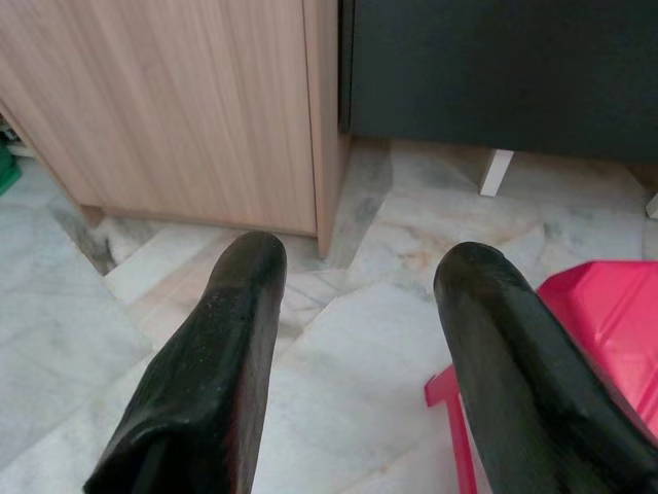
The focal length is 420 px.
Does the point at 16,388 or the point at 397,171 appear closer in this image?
the point at 16,388

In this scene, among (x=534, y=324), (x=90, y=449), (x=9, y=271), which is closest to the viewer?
(x=534, y=324)

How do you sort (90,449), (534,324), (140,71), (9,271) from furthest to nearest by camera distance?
(9,271) → (90,449) → (140,71) → (534,324)

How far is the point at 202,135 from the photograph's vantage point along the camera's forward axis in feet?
2.310

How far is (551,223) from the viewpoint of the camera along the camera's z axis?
3.240ft

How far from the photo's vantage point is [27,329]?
33.01 inches

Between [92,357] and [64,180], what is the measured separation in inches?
14.63

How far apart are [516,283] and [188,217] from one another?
892mm

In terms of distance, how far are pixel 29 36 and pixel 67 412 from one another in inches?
24.34

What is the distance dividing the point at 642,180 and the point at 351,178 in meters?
0.760

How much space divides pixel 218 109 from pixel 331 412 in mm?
545

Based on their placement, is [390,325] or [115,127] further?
[390,325]

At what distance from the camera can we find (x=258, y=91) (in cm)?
61.6

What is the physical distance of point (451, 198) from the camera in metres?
1.046

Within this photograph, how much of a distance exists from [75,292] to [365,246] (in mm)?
638

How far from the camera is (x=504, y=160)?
937 millimetres

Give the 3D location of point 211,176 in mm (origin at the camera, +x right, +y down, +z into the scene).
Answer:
(-224, -134, 782)

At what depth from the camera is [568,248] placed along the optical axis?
3.092 feet

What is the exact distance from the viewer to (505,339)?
0.227 feet

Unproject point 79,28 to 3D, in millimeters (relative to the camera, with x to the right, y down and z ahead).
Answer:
(-352, -309, 580)

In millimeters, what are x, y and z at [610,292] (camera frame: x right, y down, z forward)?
(247, 40, 364)

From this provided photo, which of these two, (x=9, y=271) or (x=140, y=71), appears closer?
(x=140, y=71)

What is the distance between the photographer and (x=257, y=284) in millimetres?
81
